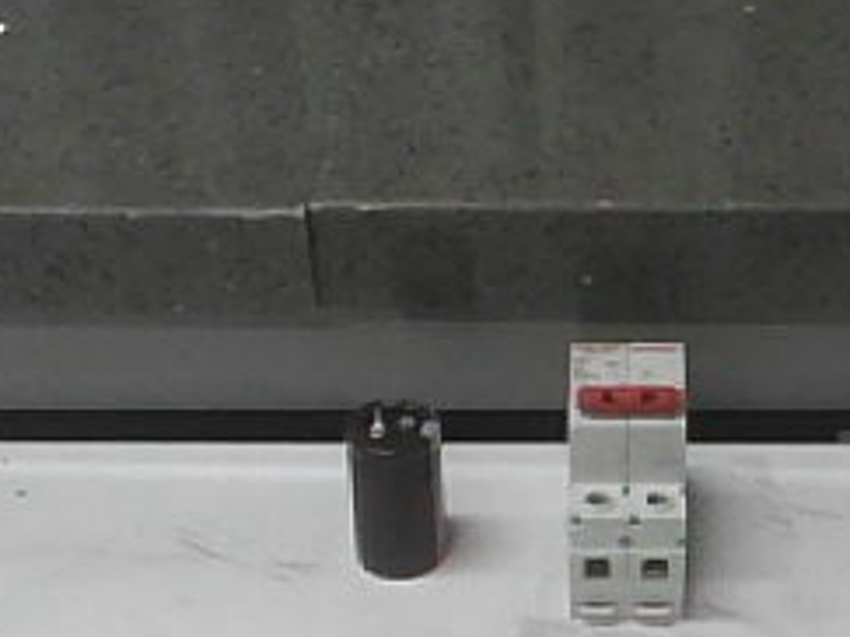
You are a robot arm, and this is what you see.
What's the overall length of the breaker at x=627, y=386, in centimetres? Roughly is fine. Looks like 8 cm.
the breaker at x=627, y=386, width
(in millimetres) Probably around 35 mm.
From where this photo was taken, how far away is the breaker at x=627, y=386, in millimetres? The breaker at x=627, y=386 sits about 508 mm away.
